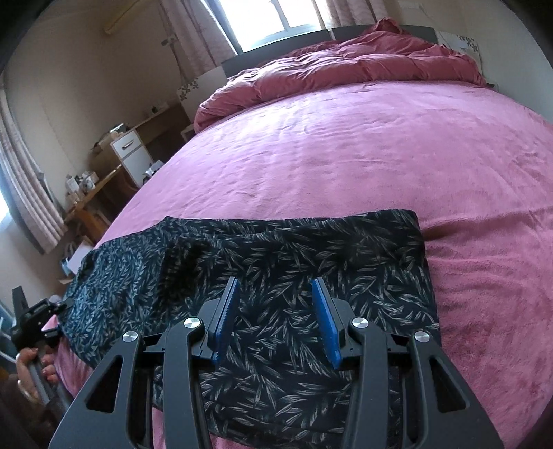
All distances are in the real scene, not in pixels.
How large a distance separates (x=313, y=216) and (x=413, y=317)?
0.452 feet

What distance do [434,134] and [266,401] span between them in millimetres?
413

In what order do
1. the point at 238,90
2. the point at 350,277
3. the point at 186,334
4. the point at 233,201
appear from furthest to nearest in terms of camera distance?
the point at 238,90
the point at 233,201
the point at 350,277
the point at 186,334

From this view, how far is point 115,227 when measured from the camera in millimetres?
453

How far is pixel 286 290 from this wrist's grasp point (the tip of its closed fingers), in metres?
0.03

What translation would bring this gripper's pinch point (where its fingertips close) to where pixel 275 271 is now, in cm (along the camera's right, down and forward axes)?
(-0.2, -0.5, 3.8)

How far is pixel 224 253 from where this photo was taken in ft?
0.64

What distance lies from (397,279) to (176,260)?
0.694 ft

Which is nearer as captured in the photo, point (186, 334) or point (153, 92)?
point (186, 334)

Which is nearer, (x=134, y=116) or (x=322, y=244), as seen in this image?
(x=322, y=244)

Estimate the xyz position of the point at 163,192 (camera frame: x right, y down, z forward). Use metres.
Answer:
(-0.265, -0.090, 0.444)

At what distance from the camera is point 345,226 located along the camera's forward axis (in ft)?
0.52

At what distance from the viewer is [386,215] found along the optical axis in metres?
0.15

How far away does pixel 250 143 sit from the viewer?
1.483 ft

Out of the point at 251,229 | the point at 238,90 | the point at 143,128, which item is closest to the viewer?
the point at 251,229

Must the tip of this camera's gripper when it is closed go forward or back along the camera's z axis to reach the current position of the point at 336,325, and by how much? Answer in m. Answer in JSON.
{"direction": "back", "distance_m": 0.052}

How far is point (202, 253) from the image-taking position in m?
0.21

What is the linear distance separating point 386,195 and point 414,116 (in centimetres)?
29.5

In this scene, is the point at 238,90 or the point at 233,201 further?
the point at 238,90

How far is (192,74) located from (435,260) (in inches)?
86.26

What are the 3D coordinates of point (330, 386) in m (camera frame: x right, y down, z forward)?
(0.030, 0.087, 0.094)

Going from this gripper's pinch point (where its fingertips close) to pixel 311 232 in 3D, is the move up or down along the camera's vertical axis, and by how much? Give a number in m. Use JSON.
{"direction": "up", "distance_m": 0.035}

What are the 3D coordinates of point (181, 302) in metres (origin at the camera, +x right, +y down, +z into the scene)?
(-0.096, 0.071, 0.191)

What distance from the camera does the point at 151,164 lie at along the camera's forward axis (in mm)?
1478

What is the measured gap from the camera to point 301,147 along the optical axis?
34.7cm

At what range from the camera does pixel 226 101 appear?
939 millimetres

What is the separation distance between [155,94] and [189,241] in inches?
91.89
